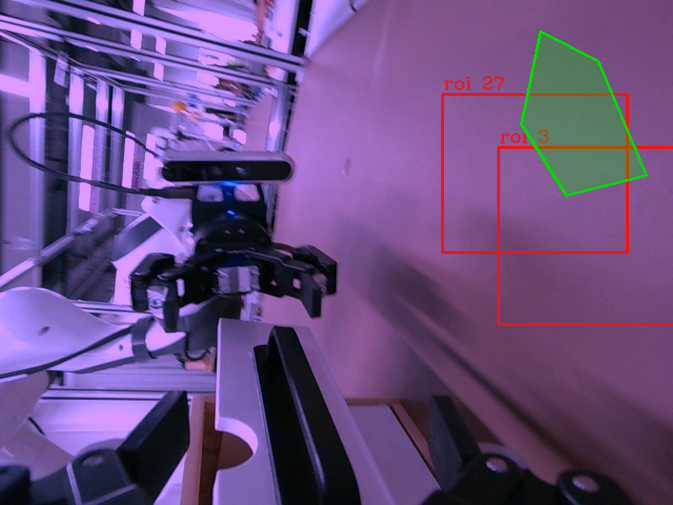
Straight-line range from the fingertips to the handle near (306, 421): 0.9 cm.
